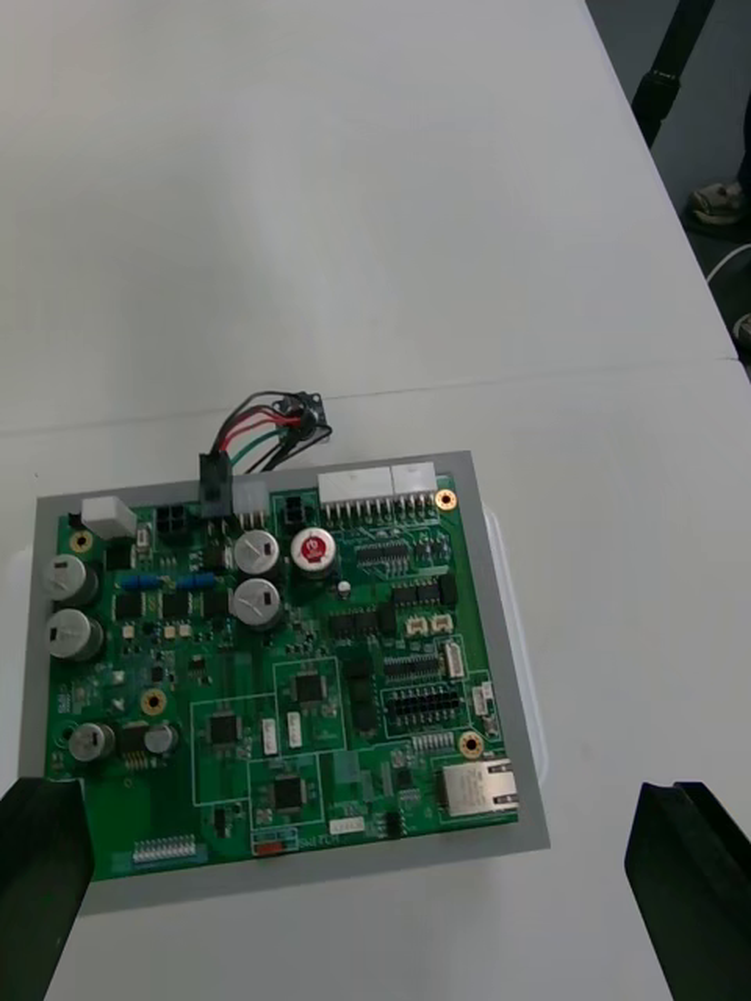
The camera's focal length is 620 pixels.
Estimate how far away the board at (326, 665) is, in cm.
24.6
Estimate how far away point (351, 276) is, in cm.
49.8
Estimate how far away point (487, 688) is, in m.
0.239
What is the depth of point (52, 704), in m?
0.240
